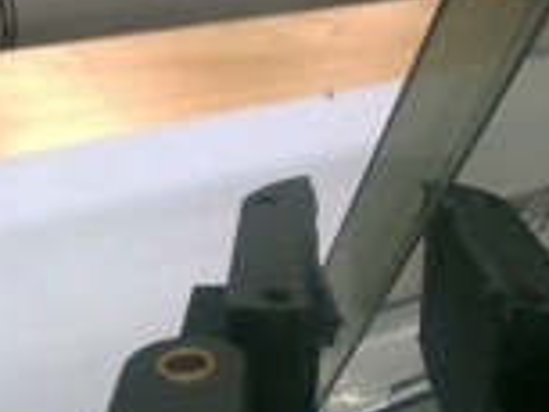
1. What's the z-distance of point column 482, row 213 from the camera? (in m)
approximately 0.096 m
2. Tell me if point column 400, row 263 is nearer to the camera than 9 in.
yep
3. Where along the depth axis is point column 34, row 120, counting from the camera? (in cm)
approximately 29.5 cm
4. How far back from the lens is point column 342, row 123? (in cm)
approximately 27.8 cm
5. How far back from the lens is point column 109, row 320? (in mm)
approximately 193 mm
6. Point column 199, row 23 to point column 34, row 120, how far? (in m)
approximately 1.608 m
